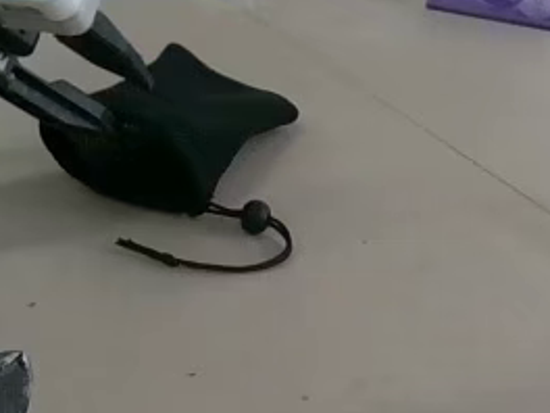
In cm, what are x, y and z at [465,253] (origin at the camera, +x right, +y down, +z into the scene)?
(8.9, 2.3, 39.2)

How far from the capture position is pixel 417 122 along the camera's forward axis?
1.781 ft

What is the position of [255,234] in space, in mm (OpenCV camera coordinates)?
(-10, 14, 386)

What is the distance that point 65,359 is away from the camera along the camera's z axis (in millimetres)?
293

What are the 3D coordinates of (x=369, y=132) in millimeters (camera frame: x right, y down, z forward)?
(57, -44, 513)

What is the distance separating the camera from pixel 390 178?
1.509 feet

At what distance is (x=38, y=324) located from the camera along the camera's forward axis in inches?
12.15

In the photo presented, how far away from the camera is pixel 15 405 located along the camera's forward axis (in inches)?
3.66

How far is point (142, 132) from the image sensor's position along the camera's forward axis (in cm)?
39.7

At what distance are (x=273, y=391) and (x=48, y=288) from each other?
4.09 inches

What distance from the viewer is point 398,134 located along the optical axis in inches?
20.30

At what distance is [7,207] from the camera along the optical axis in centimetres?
38.2

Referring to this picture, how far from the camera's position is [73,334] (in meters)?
0.306
